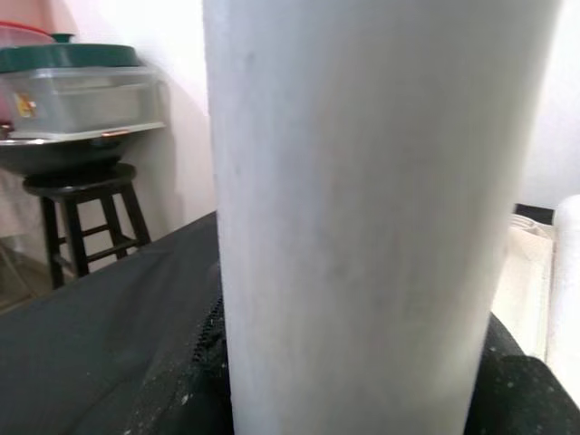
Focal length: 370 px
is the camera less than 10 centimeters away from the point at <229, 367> Yep.
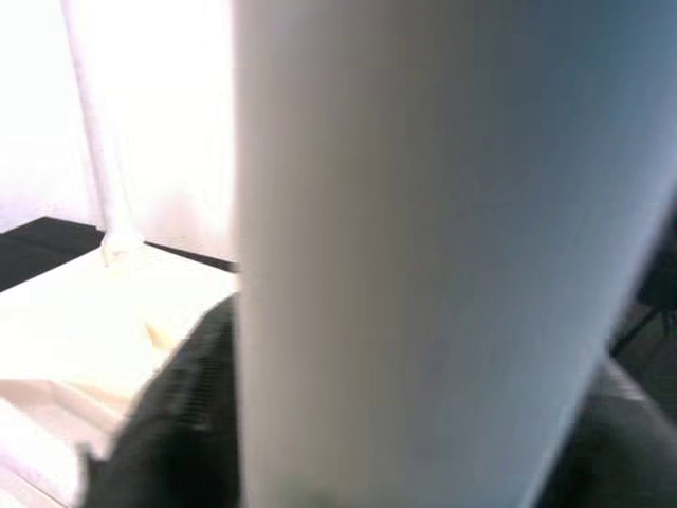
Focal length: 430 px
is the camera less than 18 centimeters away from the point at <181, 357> Yep.
